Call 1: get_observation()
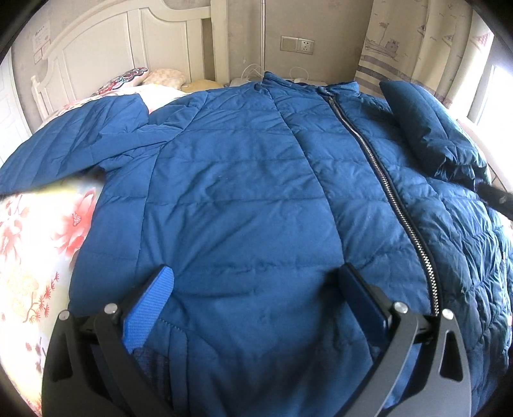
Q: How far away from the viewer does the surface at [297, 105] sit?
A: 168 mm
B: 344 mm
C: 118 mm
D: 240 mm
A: D
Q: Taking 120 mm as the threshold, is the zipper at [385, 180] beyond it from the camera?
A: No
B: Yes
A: B
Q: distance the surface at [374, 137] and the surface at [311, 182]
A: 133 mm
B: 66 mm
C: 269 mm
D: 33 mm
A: A
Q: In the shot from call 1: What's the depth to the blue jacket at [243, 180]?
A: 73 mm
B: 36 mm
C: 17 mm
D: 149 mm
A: D
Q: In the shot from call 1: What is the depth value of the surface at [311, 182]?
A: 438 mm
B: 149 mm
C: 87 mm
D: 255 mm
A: B
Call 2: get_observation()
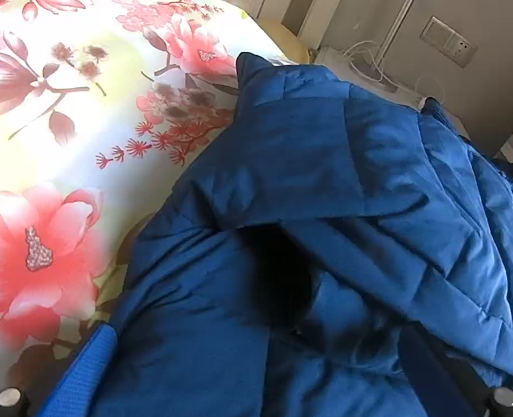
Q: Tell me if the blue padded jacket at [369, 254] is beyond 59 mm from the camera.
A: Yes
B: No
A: A
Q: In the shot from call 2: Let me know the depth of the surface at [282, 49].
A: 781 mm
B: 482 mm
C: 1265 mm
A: A
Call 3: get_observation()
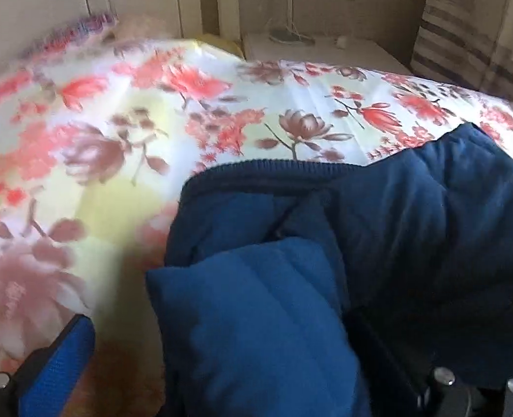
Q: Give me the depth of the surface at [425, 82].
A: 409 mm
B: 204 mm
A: A
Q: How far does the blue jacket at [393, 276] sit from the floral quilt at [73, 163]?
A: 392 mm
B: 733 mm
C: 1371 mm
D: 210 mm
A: D
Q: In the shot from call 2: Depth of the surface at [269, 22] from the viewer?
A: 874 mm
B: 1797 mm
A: A
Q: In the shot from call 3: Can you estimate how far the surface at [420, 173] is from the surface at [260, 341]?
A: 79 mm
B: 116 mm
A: B
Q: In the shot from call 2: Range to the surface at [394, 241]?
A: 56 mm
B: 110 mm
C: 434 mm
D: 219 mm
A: B
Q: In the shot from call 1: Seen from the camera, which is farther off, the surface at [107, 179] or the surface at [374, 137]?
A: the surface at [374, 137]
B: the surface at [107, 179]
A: A
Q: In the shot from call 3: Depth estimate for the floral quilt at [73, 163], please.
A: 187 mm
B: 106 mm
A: A
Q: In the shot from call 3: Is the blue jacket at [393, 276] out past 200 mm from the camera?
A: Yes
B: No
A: B
